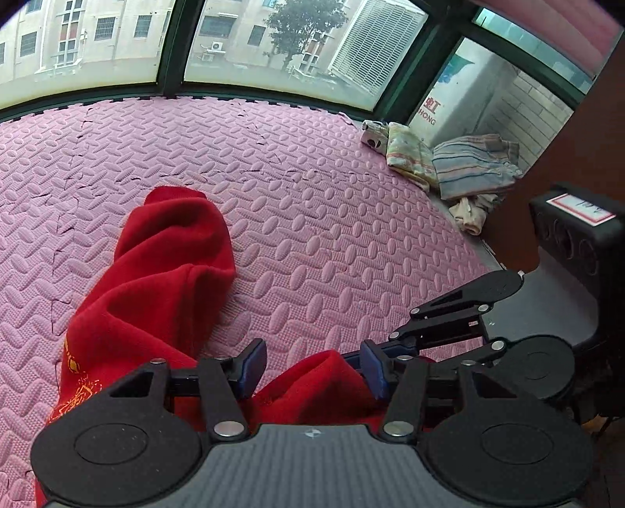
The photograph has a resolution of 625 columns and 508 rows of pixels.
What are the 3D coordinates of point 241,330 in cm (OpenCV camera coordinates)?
(-6.0, 4.5, 23.3)

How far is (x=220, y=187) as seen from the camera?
331 mm

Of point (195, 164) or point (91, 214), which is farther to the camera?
point (195, 164)

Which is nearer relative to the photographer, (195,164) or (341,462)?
(341,462)

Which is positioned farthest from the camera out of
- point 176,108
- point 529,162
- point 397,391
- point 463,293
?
point 529,162

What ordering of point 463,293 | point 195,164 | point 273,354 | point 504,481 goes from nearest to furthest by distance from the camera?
point 504,481
point 463,293
point 273,354
point 195,164

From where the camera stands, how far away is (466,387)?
0.243 feet

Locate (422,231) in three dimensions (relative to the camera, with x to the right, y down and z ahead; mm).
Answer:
(175, -73, 446)

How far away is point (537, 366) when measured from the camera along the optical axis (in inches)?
4.08

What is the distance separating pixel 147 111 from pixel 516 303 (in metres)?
0.56

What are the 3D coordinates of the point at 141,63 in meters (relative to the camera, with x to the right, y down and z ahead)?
(-0.345, -0.425, 0.384)

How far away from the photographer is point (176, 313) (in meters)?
0.17

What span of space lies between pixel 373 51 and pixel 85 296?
2.669ft

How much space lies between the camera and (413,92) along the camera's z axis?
2.296 feet

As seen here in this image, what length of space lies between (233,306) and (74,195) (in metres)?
0.23

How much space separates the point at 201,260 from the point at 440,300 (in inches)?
7.59

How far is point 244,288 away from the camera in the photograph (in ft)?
0.85

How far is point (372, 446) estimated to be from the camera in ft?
0.18

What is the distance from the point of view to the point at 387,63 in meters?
0.64

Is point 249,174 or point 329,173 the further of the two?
point 329,173

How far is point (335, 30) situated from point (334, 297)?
64.2 centimetres

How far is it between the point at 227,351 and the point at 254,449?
174mm

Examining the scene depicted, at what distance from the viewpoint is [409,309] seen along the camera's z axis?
0.32 metres
